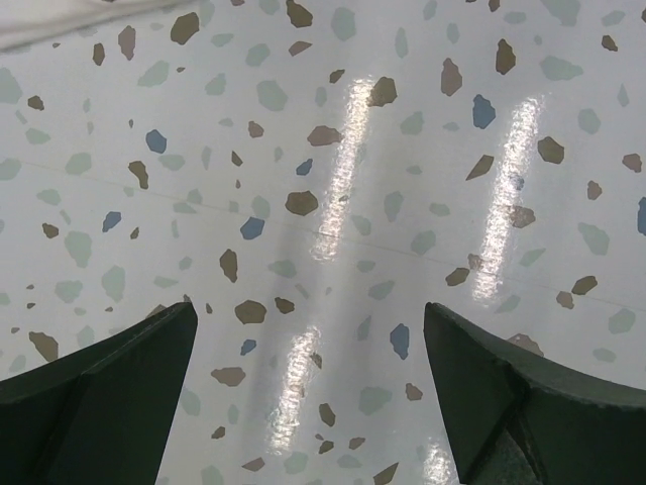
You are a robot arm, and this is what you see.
Report the depth value at the white cloth at [27, 20]. Answer in centimeters. Answer: ~25.0 centimetres.
right shift needed to reach the white cloth at [27, 20]? Answer: No.
